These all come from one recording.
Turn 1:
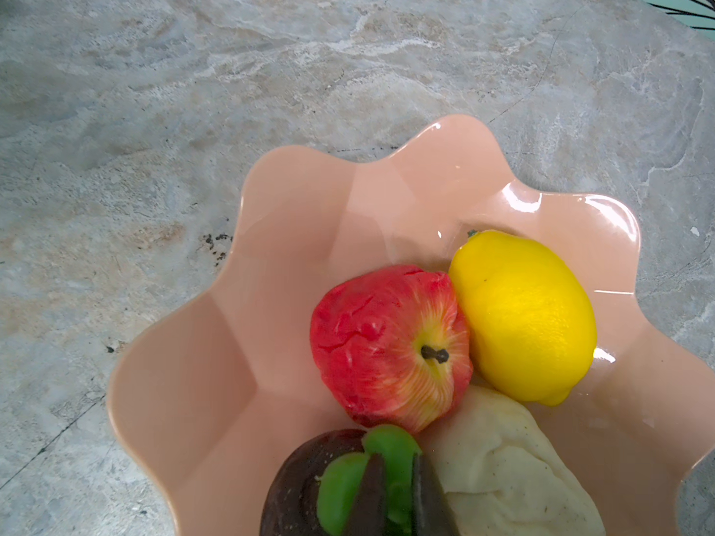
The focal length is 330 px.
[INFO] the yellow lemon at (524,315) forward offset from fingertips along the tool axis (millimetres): 63
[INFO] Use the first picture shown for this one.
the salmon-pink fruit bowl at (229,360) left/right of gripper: left
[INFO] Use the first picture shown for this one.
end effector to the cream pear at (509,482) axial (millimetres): 17
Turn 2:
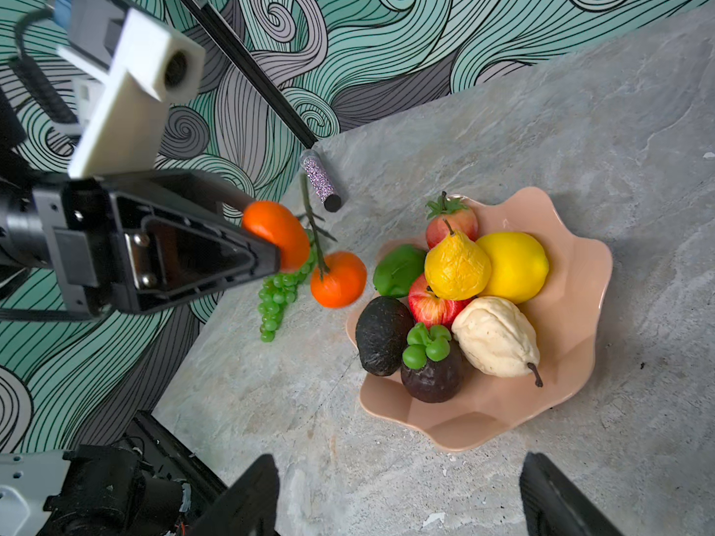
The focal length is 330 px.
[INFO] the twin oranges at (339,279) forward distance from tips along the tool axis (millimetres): 145
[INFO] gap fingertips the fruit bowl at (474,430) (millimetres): 174
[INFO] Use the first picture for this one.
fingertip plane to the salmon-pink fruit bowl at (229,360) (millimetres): 51
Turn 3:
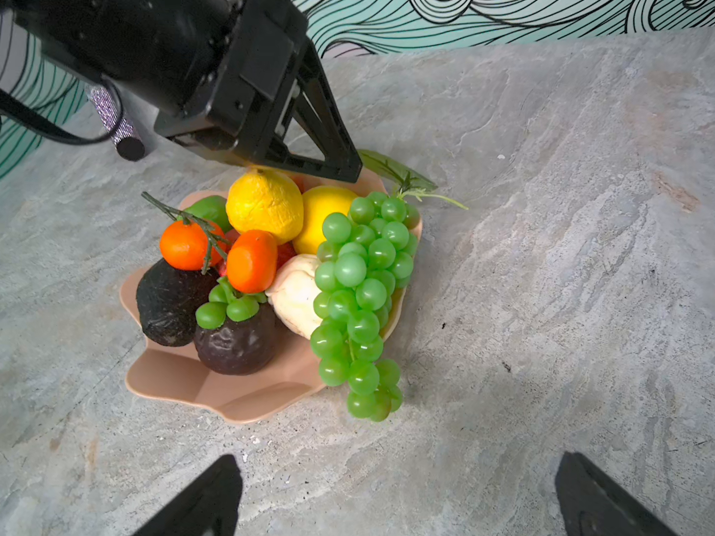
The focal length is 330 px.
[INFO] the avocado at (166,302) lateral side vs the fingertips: left
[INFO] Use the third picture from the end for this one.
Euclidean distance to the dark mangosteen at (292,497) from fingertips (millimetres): 35
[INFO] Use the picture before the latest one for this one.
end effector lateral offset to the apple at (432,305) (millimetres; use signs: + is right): +36
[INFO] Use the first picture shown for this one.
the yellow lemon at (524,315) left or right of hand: right
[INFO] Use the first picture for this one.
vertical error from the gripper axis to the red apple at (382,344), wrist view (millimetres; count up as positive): +14
